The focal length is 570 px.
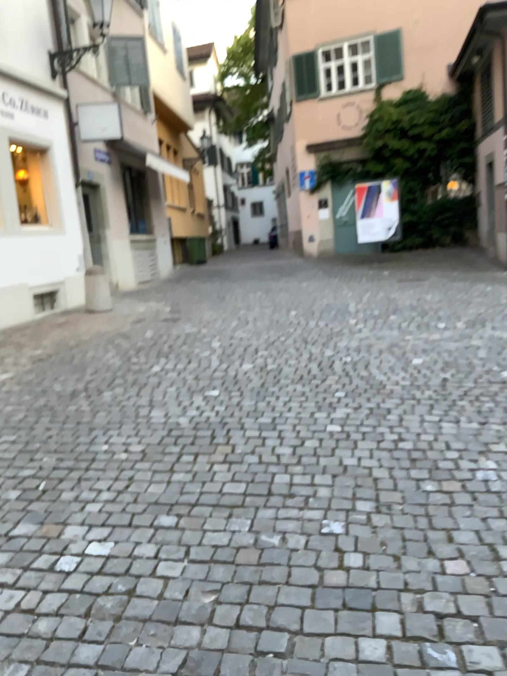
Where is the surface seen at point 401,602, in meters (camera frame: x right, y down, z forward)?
(0.49, 0.90, 1.88)

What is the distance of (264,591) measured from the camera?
1.97 meters

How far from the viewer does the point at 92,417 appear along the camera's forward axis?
3.72 m

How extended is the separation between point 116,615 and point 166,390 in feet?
7.74

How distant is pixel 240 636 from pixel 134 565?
1.84 ft

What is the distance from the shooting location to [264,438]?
326 cm

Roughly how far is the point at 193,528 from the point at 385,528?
0.80m

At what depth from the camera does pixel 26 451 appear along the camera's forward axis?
3242mm

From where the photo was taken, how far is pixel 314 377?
4355 mm

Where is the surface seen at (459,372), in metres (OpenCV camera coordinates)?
(1.57, 0.32, 4.31)

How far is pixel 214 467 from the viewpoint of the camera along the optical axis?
2930 mm

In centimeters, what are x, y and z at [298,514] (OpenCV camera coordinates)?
(20, 79, 244)

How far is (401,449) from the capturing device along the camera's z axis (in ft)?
10.0

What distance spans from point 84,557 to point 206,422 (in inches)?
55.3

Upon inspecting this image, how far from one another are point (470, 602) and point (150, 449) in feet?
6.08

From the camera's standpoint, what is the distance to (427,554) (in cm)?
214

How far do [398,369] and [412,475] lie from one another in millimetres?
1772

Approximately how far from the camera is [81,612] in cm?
191
